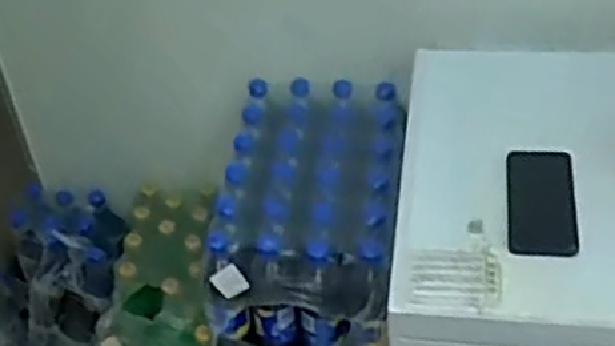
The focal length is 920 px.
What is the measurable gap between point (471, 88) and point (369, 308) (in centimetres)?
32.7

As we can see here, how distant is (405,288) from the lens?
1.039 meters

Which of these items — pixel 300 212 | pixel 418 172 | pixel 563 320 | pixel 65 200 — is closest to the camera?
pixel 563 320

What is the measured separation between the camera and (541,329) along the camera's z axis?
1008mm

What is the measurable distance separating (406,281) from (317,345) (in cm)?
28.9

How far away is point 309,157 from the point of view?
1381mm

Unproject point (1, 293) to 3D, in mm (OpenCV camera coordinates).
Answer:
(-625, 246, 1845)

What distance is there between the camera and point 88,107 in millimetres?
1737

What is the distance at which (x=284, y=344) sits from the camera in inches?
51.36

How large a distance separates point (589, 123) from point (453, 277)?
30.2 cm

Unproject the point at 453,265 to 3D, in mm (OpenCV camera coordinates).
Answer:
(167, 107, 1065)

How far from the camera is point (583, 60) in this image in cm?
128.4

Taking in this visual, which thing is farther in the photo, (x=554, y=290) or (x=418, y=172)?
(x=418, y=172)

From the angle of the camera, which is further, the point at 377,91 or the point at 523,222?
the point at 377,91

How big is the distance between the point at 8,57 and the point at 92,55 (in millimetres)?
170

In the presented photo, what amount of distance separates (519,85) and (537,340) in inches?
15.15

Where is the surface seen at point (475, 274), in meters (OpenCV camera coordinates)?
(0.191, 0.116, 1.054)

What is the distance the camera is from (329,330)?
1.263 m

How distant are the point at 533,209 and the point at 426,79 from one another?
0.865ft

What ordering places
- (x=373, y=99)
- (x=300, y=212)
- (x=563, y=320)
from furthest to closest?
(x=373, y=99)
(x=300, y=212)
(x=563, y=320)

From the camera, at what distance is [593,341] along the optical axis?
1010 mm

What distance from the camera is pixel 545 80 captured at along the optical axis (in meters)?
1.262

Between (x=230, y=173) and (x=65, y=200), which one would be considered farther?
(x=65, y=200)
